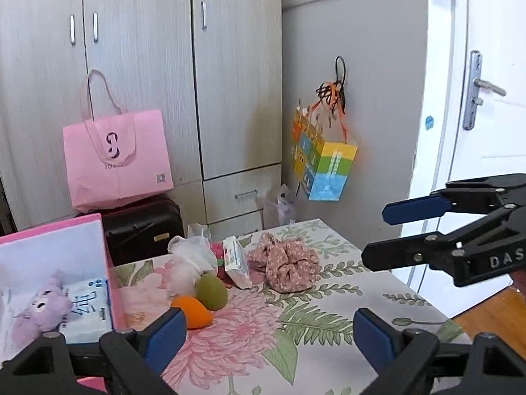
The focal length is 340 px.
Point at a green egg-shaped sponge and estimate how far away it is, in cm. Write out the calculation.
Pixel: (211, 291)
Edge pixels: (199, 279), (225, 305)
Apparent size = sqrt((225 - 199)**2 + (305 - 279)**2) = 37 px
Actual size ~ 4.8 cm
Distance from the camera = focal length * actual size / apparent size = 340 * 4.8 / 37 = 44.1 cm
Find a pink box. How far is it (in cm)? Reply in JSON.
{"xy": [18, 263], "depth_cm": 39.5}
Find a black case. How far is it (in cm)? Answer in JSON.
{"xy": [139, 231], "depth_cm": 92.0}
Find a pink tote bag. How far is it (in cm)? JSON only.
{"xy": [117, 158], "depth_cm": 89.8}
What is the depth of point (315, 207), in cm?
122.7
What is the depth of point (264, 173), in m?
1.349
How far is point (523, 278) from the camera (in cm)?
17.9
